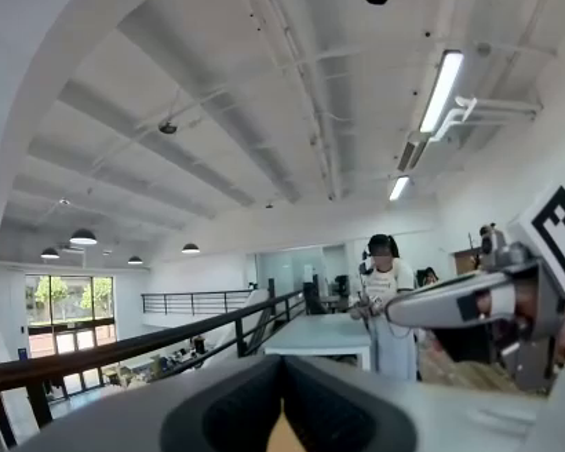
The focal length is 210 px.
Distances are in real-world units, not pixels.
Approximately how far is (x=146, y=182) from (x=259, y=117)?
330.1 cm

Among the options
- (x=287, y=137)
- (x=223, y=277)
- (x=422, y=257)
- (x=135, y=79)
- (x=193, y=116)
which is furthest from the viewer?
(x=223, y=277)

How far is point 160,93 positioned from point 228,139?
142.2 centimetres

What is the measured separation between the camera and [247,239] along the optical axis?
635.2 cm

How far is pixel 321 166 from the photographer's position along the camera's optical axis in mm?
4161

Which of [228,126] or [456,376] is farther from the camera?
[228,126]

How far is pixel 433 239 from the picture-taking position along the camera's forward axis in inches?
199.83

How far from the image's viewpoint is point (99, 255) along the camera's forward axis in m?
5.096

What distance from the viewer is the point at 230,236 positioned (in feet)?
21.242

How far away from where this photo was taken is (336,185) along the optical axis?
5.096 meters

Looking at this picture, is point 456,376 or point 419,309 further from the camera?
point 456,376

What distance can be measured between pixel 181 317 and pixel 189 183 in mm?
4392

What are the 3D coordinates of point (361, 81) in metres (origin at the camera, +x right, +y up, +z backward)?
(1.003, 1.864, -2.358)

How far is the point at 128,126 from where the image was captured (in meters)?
2.772

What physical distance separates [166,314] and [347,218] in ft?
22.254

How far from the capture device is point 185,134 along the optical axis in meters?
3.338

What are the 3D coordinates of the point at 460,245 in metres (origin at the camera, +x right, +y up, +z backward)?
(4.356, -0.372, -4.195)

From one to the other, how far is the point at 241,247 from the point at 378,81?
17.498ft

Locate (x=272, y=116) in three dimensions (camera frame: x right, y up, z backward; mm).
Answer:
(-153, 1708, -3096)

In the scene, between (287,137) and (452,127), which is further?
(287,137)

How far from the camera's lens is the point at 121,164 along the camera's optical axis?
12.016 ft

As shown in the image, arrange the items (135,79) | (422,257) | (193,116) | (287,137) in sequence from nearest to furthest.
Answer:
(135,79), (193,116), (287,137), (422,257)

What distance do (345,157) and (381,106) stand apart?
4.845ft
